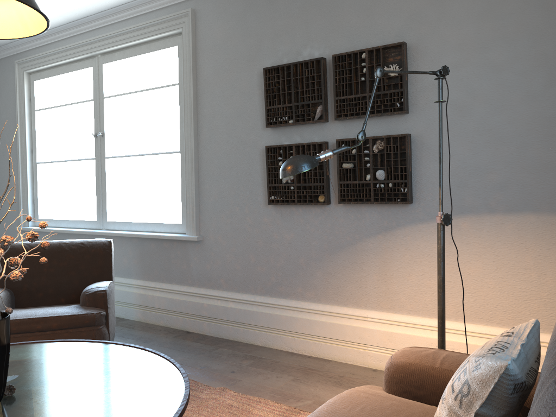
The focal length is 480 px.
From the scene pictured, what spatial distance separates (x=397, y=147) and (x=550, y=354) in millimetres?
2000

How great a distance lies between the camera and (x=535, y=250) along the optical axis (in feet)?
8.33

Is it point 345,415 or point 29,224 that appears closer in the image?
point 345,415

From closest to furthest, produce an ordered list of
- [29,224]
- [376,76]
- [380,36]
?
[376,76] → [380,36] → [29,224]

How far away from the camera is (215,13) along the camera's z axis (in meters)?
3.67

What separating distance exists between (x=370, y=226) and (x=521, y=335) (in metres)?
1.75

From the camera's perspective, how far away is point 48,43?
4870 mm

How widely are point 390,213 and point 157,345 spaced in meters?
1.95

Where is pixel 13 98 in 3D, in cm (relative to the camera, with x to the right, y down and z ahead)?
(-290, -117, 528)

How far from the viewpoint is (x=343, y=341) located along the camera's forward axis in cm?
313

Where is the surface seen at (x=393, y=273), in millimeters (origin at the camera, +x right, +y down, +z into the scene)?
(715, 420, 2970)

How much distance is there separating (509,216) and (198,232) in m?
2.26

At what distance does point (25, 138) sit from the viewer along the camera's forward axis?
5.16m

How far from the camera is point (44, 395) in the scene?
1.54m

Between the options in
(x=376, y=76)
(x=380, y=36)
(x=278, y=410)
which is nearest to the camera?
(x=376, y=76)

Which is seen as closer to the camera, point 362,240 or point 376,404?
point 376,404

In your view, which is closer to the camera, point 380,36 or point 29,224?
point 380,36

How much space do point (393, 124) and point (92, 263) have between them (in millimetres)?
2250

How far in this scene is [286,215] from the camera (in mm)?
3384

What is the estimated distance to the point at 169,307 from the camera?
13.1ft

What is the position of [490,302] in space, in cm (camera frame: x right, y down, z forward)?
(118, 54, 267)

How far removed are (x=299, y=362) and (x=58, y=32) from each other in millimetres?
3884

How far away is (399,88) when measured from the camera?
2.85 m
